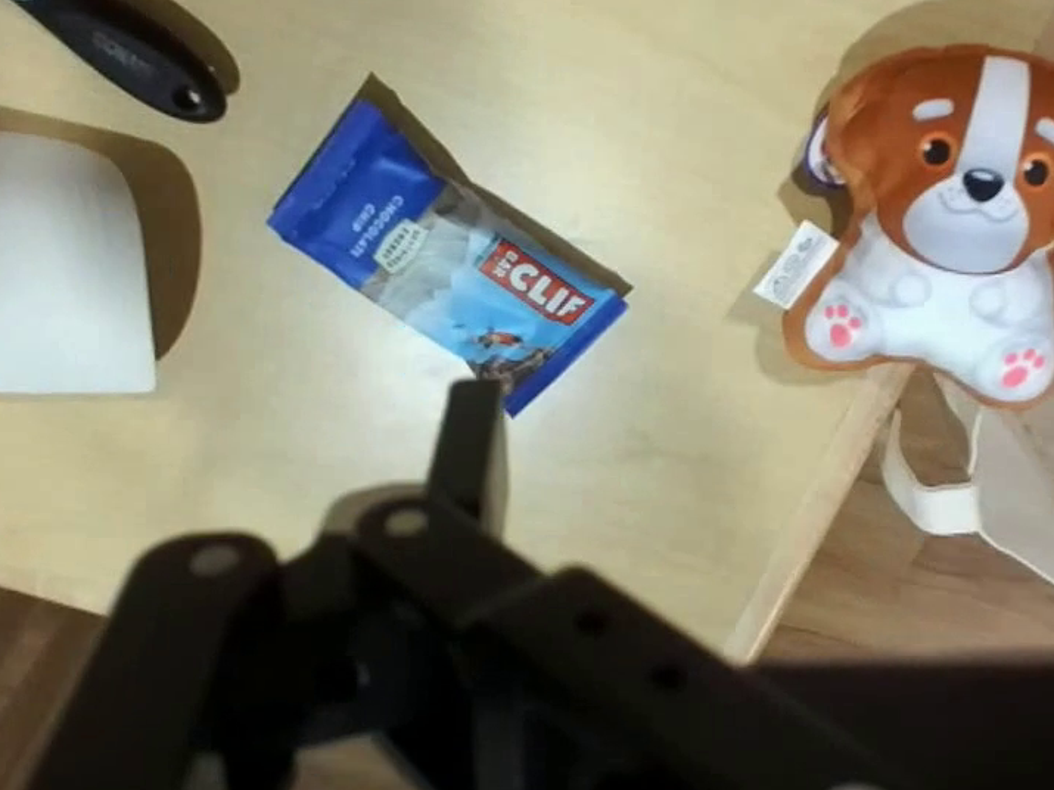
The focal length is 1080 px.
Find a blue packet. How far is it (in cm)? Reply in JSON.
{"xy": [388, 220], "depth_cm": 43.2}
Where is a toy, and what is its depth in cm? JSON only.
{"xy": [970, 139], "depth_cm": 37.3}
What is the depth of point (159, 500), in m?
0.52
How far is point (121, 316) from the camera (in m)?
0.43
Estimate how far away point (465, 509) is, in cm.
12.5
